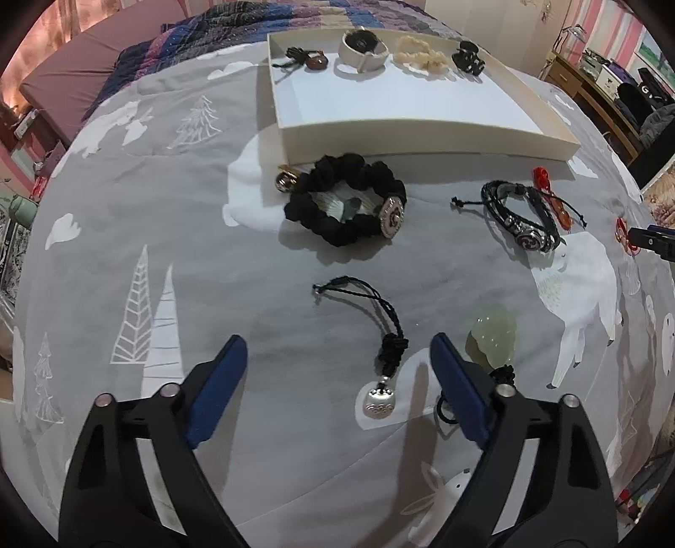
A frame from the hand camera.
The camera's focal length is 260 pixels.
How far away does pixel x=189, y=295 sit from the point where this was shot (cm)? Just the number.
13.0
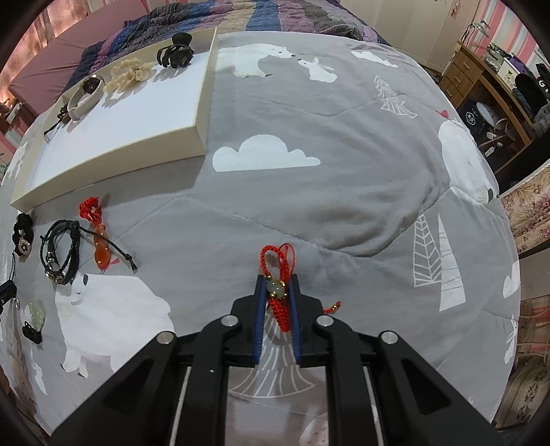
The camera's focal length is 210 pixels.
How far away does pixel x=147, y=175 sit from the point where this was shot (cm)? Just the number.
15.1
